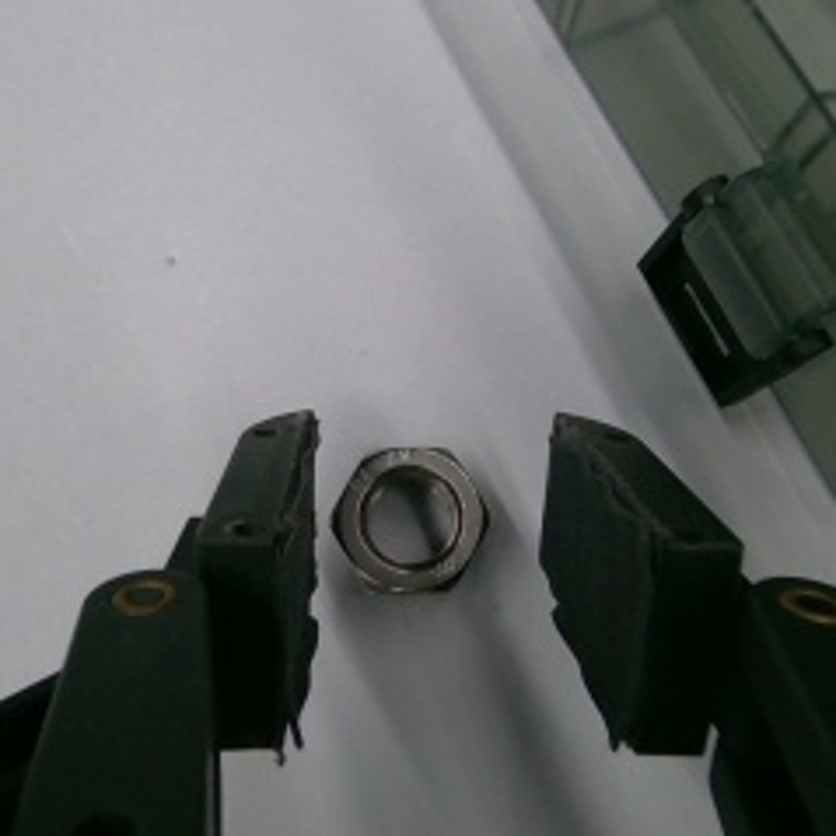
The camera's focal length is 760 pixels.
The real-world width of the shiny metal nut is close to 2.1 centimeters.
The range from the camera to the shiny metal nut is 12.0 centimeters.
